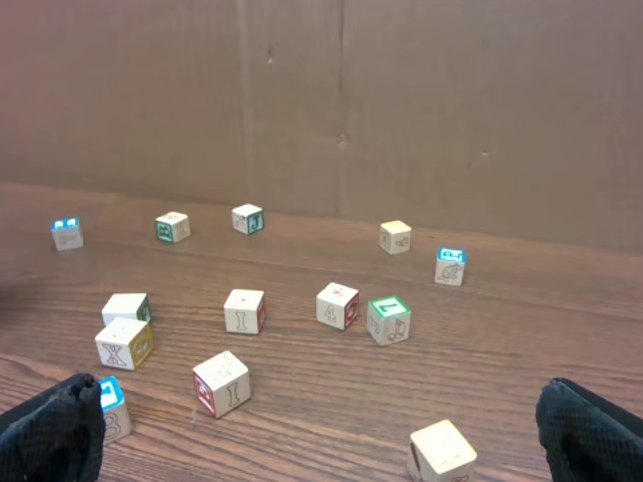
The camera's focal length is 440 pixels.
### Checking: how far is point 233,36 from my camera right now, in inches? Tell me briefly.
I'd estimate 23in.

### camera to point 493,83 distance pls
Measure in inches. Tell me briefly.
Maybe 20in.

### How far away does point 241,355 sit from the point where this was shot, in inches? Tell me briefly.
I'd say 15in.

